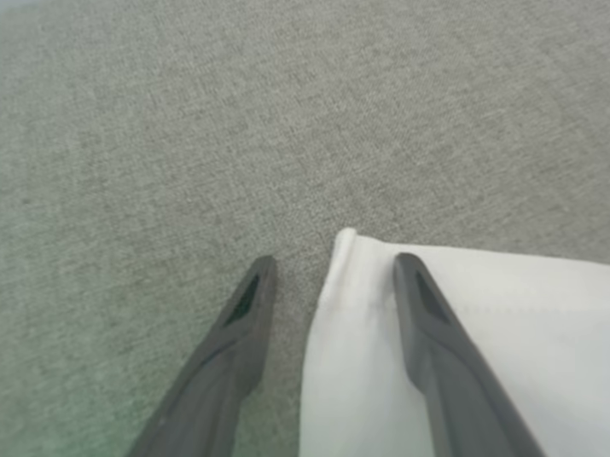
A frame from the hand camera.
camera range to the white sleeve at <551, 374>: 8.5 centimetres
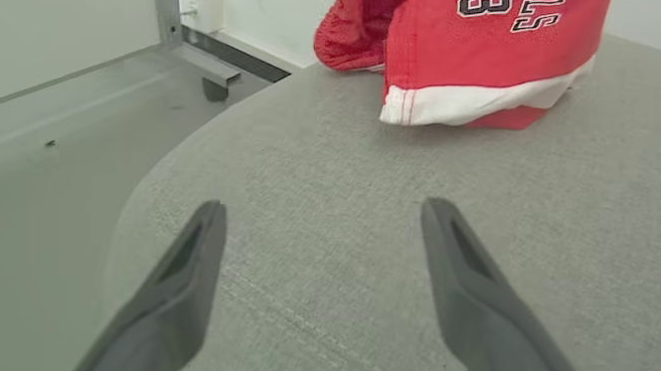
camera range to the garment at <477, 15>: 29.6 centimetres
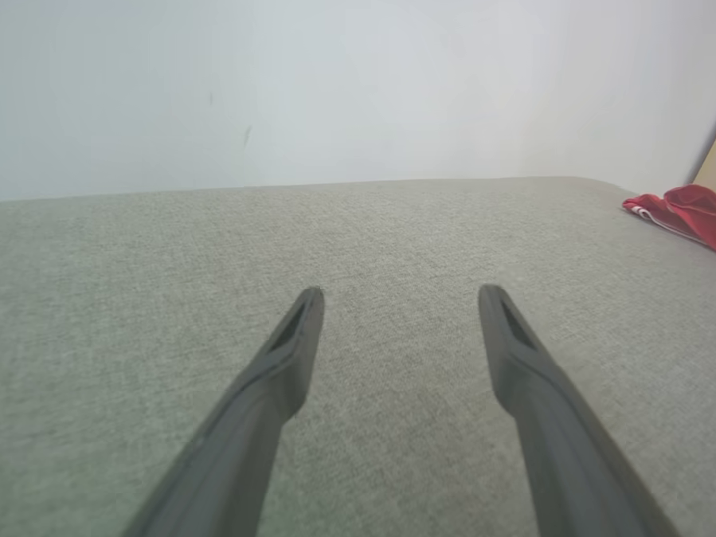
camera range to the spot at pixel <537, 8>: 52.3 centimetres
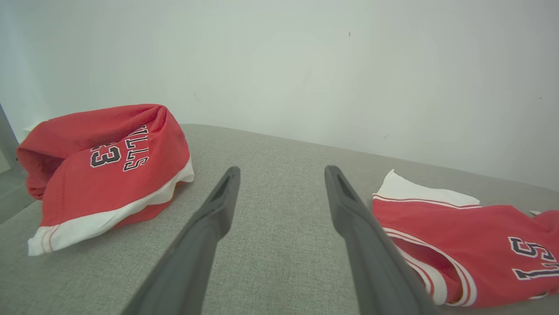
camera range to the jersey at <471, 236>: 21.2 centimetres
